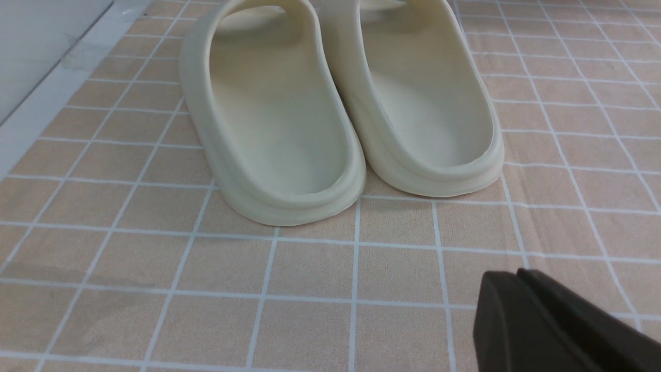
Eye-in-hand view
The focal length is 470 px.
Would you say the cream slippers seen at (x=335, y=104) sits under 0.78 m away from the camera?
yes
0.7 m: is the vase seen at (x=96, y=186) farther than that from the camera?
No vase in view, so I can't say.
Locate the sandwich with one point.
There isn't a sandwich in this view.
